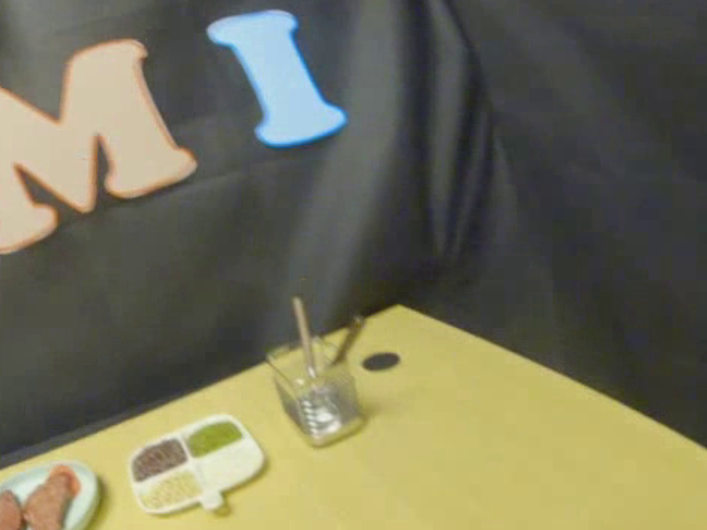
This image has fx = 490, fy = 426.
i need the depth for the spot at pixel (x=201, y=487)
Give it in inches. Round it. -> 18in
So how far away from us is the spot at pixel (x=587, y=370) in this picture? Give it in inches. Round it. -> 41in
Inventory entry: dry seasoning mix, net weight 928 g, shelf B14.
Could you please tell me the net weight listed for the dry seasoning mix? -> 928 g
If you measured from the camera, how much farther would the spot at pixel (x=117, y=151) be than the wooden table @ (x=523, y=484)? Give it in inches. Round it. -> 12in
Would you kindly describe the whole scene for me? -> A yellow surface stands in front of dark, draped fabric, with a large orange-edged letter M and a blue letter I on the fabric. On the surface are a clear container holding utensils, a white dish with four sections of different contents, and part of a pale plate with reddish-brown food.
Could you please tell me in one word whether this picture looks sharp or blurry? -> Blurry
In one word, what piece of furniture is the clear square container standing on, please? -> Table
